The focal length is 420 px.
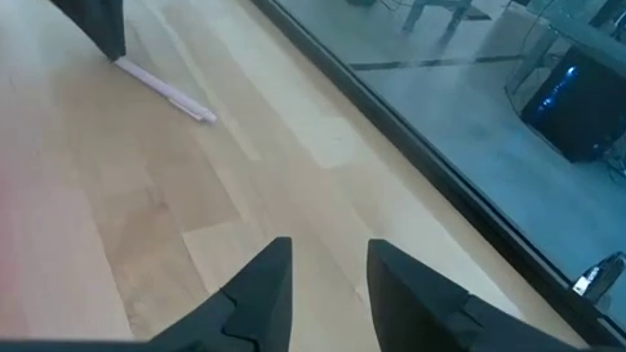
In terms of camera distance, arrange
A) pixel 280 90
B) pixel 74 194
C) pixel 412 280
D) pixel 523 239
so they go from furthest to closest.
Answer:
pixel 280 90 → pixel 523 239 → pixel 74 194 → pixel 412 280

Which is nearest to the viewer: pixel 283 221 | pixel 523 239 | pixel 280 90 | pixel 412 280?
pixel 412 280

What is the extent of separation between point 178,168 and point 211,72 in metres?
0.157

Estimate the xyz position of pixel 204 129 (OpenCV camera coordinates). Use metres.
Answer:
(-0.095, -0.040, 0.361)

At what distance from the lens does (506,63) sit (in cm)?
330.8

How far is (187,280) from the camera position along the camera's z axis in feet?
0.811

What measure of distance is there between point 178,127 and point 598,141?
281.1 cm

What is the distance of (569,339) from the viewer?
316mm

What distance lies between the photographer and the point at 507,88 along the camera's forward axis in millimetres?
3158

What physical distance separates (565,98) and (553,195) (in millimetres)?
802

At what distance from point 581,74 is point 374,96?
272.6cm

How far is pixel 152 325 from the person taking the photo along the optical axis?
0.720 ft

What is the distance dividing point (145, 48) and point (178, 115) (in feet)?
0.388

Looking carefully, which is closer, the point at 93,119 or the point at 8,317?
the point at 8,317

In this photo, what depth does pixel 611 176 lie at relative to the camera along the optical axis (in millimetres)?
2548

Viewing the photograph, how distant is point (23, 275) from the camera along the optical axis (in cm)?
21.6

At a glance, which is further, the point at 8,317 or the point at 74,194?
the point at 74,194

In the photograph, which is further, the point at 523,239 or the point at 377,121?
the point at 377,121

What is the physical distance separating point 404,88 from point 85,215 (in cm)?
255.4

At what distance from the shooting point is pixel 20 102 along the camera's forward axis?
31.3 cm

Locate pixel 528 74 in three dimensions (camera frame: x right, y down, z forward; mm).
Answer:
(1529, -723, 3087)

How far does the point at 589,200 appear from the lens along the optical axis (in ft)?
7.610

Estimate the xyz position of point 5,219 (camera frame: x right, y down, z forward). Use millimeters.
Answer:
(-184, 26, 236)
